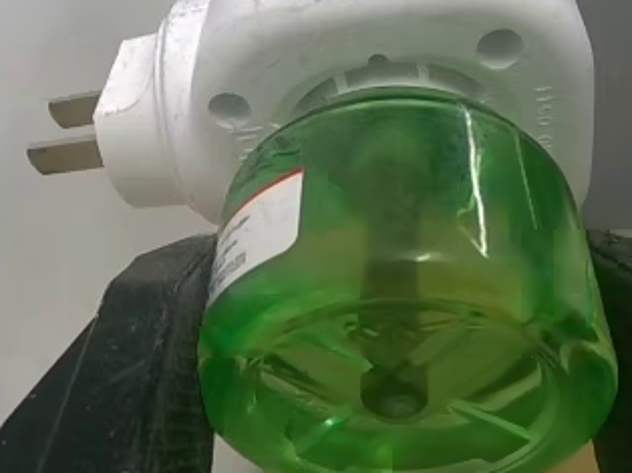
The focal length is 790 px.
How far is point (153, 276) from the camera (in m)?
0.08
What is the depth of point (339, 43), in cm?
8.7
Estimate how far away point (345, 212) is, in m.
0.07
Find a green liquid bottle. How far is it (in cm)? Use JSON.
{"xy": [405, 339], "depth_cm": 7.0}
